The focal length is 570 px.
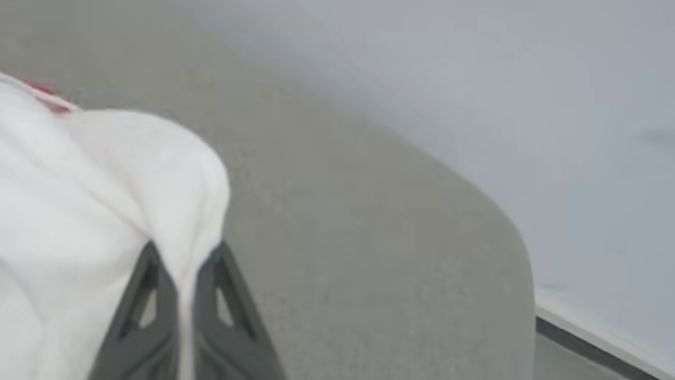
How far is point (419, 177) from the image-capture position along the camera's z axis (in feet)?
1.494

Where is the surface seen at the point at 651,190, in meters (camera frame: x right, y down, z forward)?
(0.322, 0.002, 0.704)

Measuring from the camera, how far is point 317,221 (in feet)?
1.244

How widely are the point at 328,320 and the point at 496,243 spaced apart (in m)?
0.175

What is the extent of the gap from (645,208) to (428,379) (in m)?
0.455

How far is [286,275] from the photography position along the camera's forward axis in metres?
0.348

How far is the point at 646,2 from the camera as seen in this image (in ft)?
1.735

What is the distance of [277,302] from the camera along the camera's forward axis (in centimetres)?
33.7

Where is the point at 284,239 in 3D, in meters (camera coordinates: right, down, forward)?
(-0.033, 0.031, 0.358)

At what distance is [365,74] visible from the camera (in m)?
0.622

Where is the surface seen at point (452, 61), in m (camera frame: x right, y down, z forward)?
(0.104, -0.122, 0.598)

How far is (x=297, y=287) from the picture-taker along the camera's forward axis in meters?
0.349

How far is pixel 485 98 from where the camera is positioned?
24.75 inches

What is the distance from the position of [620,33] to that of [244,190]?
374mm

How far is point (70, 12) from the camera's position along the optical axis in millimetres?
347

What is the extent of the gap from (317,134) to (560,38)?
10.51 inches

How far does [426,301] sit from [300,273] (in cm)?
9.6

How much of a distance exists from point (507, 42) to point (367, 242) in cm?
27.6
